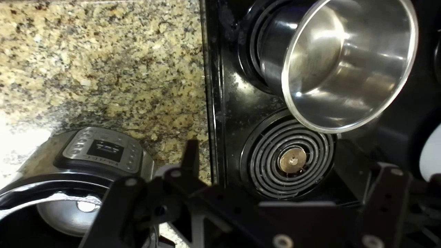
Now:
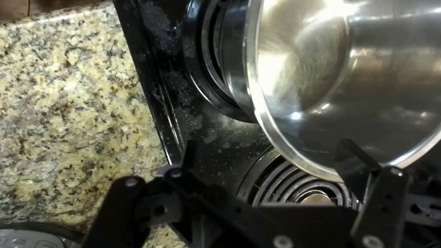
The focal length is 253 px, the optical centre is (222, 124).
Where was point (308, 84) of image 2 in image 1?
[309, 76]
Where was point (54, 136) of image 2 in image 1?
[138, 78]
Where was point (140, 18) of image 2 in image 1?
[217, 15]
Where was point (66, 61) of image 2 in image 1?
[158, 30]
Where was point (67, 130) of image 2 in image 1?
[147, 75]
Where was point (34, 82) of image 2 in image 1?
[135, 40]
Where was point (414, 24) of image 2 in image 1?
[377, 54]
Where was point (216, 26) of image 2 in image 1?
[262, 28]
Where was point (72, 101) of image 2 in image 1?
[155, 57]
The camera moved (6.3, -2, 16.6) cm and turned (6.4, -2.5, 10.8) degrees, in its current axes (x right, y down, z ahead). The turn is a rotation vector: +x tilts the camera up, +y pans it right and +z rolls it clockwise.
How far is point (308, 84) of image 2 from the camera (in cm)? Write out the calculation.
In image 1: (309, 76)
Lens distortion: small
Corrected for the turn = (309, 76) rotated by (-6.4, 2.5, -10.8) degrees = (312, 88)
Disparity in x = 312 - 308 = 4 px, too small to triangulate
Estimated depth ≈ 30.0 cm
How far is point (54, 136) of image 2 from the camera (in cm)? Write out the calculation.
In image 1: (138, 78)
Lens distortion: small
Corrected for the turn = (138, 78) rotated by (-6.4, 2.5, -10.8) degrees = (147, 122)
Disparity in x = 147 - 54 = 93 px
Pixels from centre = 147 - 222 = -75 px
Depth = (focal length · move right - pixels from centre · move ahead) / disparity = (253 · 6.3 - (-75) · 16.6) / 93 = (1593.9 - (-1245)) / 93 = 2838.9 / 93 = 30.5 cm
